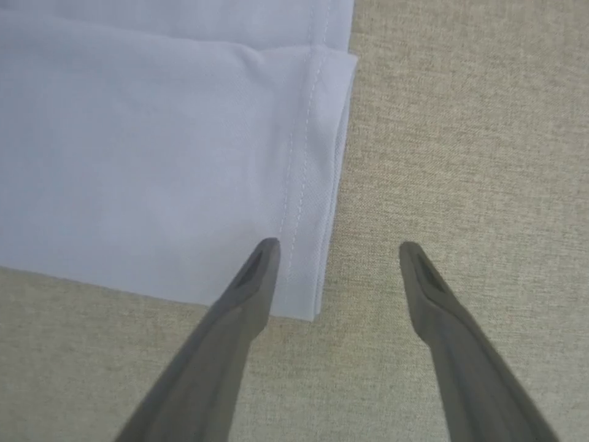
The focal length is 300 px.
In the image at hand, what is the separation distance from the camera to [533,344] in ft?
0.44

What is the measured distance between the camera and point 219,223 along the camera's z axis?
0.13 meters

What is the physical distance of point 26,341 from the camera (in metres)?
0.15

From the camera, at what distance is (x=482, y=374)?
58 millimetres

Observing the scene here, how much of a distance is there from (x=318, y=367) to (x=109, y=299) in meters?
0.10

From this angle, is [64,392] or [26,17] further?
[64,392]

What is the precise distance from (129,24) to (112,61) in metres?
0.02

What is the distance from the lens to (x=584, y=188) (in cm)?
12.5

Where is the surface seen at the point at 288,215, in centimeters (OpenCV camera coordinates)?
(-0.2, -0.2, 12.7)

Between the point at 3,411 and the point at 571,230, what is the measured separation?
286 millimetres

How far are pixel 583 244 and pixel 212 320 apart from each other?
0.545 feet

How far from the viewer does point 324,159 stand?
0.12 meters

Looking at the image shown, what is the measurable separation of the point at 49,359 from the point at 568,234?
0.25 meters

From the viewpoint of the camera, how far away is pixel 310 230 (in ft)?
0.41

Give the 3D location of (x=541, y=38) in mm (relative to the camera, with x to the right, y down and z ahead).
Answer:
(107, -80, 117)

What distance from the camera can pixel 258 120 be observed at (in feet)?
0.41

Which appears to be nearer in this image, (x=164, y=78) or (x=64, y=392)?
(x=164, y=78)

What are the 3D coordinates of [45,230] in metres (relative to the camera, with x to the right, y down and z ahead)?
(-0.106, 0.004, 0.138)

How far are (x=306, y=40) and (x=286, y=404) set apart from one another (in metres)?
0.16

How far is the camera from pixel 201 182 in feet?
0.43
